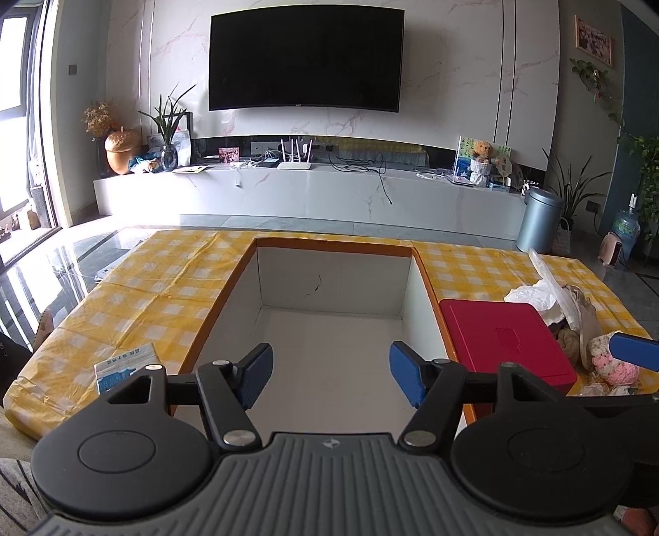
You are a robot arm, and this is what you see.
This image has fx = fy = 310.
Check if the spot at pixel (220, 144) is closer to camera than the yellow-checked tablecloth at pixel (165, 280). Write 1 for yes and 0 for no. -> 0
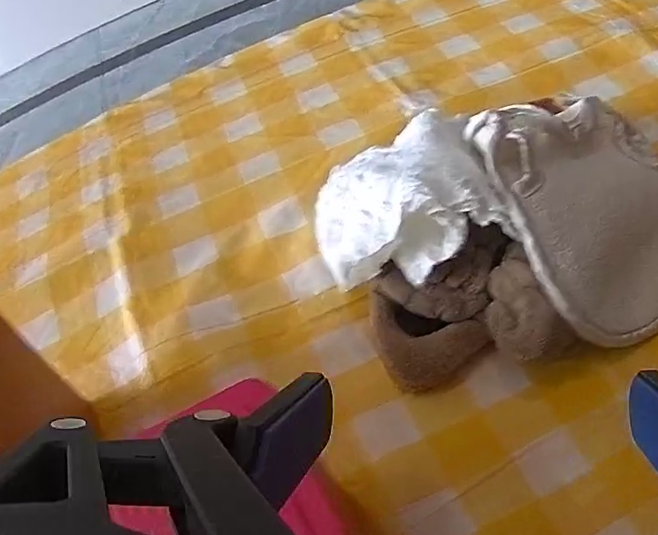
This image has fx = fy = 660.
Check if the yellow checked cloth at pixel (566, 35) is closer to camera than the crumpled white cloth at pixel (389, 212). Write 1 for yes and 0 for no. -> 0
